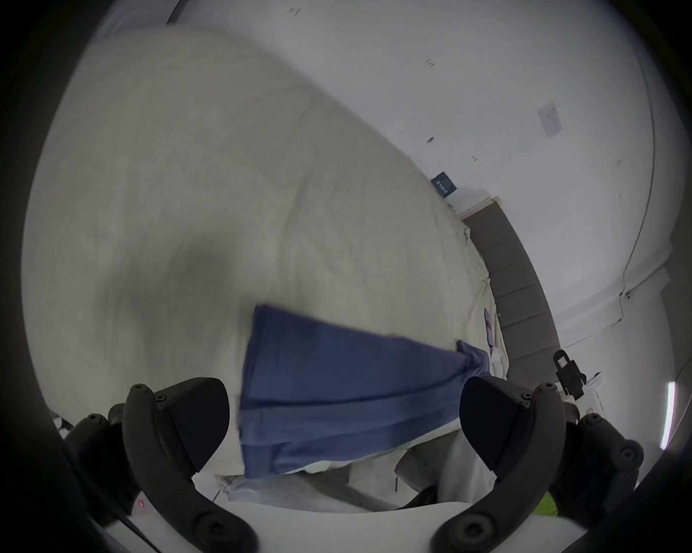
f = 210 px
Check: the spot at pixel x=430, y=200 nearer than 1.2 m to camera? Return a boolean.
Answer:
True
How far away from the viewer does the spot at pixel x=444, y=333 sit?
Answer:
0.448 m
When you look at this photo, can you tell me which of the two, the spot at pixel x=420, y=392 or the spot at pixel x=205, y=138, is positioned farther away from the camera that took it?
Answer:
The spot at pixel x=420, y=392
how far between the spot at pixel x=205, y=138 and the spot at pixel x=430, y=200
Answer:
0.864 m
